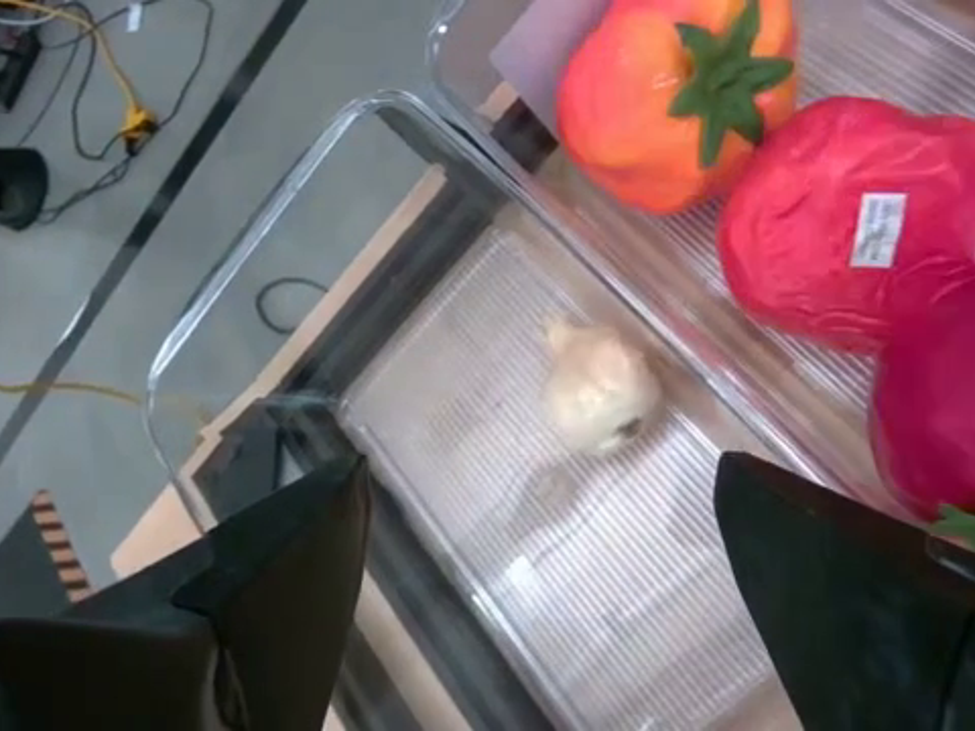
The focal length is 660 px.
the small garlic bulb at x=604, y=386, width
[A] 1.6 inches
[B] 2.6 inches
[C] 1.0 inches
[A]
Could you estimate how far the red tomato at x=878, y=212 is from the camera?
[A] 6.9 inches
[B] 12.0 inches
[A]
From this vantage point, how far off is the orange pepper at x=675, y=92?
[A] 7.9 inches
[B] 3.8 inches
[A]
